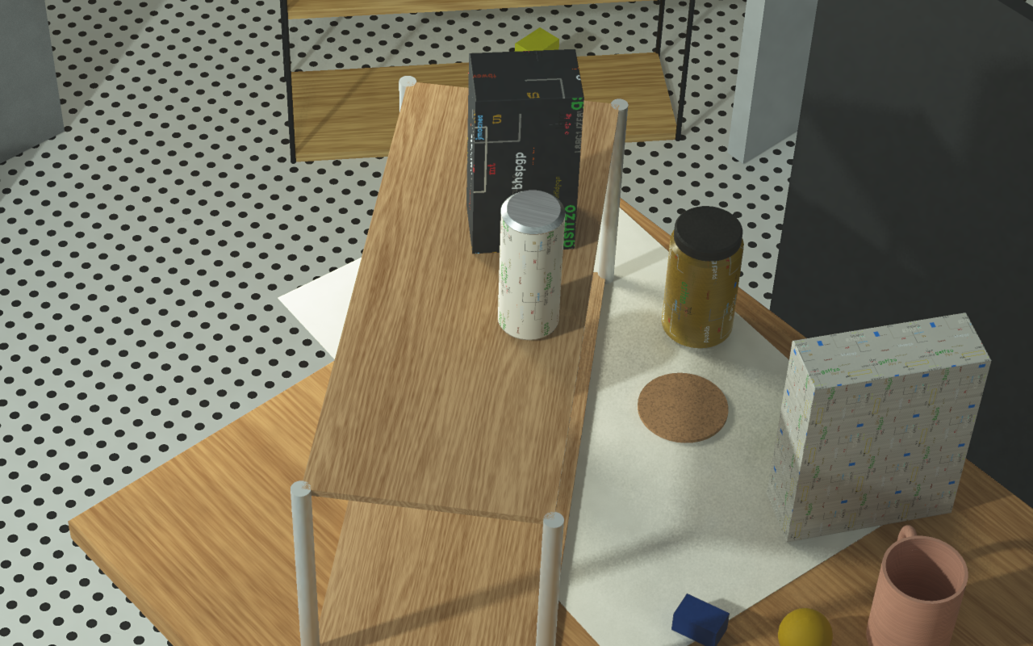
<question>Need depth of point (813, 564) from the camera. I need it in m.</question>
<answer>2.08</answer>
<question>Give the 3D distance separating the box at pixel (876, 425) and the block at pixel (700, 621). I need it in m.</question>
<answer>0.23</answer>
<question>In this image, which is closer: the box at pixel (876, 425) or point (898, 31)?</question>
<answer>box at pixel (876, 425)</answer>
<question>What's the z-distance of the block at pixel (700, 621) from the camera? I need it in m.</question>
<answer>2.00</answer>
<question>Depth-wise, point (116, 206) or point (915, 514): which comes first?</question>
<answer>point (915, 514)</answer>
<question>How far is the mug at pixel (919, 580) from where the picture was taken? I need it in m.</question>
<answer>2.02</answer>
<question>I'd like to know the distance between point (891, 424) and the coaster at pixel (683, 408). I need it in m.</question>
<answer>0.26</answer>
